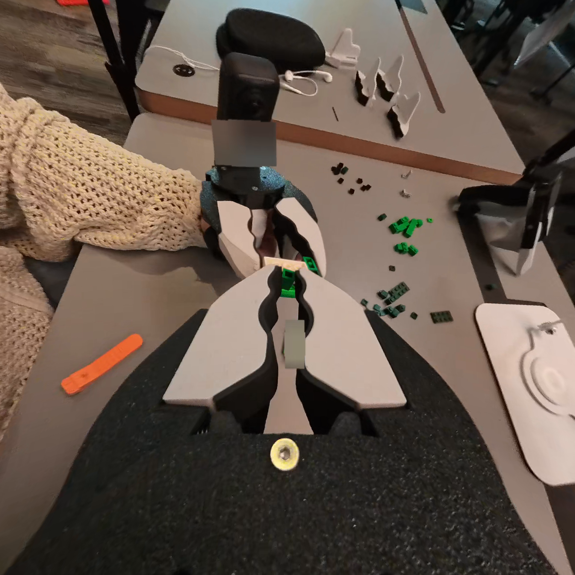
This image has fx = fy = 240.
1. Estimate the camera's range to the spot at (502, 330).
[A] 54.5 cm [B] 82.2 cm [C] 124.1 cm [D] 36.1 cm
[D]
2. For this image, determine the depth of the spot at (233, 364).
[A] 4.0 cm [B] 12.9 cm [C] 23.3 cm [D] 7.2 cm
[D]
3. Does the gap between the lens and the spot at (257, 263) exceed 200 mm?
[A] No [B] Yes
[A]
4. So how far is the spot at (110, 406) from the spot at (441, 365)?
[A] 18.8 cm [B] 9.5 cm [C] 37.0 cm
[C]
